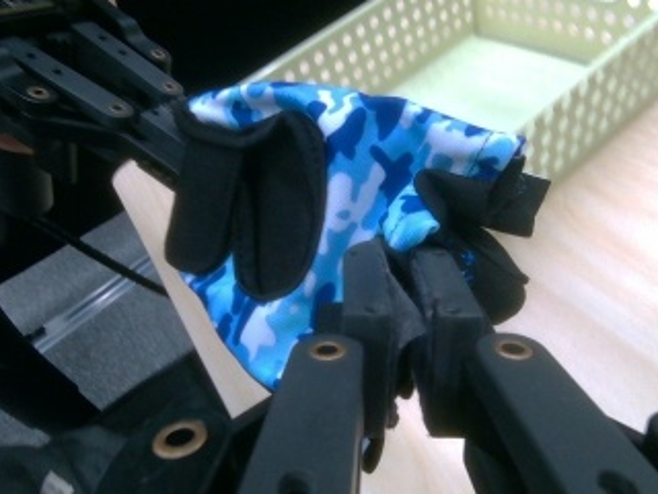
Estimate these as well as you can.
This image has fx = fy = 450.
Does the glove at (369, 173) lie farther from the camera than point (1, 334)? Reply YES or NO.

NO.

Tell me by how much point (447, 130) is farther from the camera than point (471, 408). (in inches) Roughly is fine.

Roughly 1in.

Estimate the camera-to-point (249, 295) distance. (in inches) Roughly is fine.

Roughly 6in.

